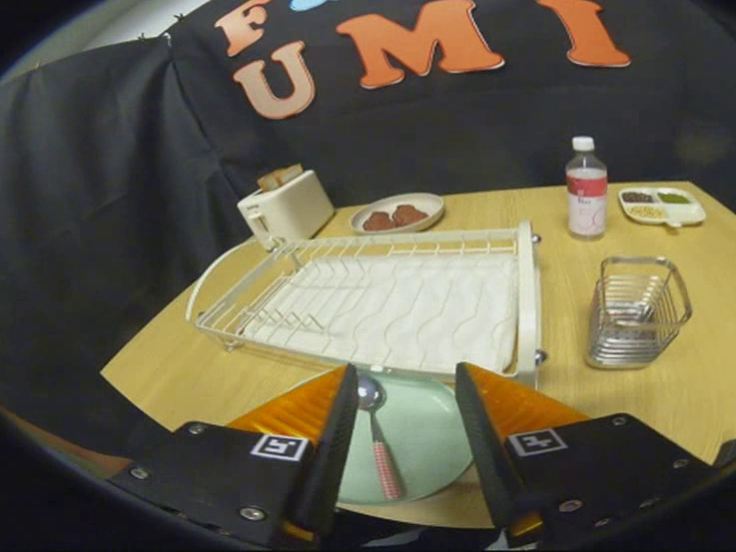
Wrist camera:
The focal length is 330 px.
Checking: how far is the spot at (632, 220) from my camera right now?
~0.406 m.

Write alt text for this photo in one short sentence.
A two-fingered gripper reaches over a green plate with a spoon on a wooden table, in front of an empty white wire rack.

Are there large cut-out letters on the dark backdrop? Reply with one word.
Yes

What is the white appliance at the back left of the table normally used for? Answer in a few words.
Toasting bread

Estimate depth: the spot at (206, 92).
~0.795 m.

Determine the additional camera distance of the spot at (168, 265) over the spot at (304, 416).
~0.868 m.

how far away is the point @ (383, 301) from the camera in this shot
~0.442 m.

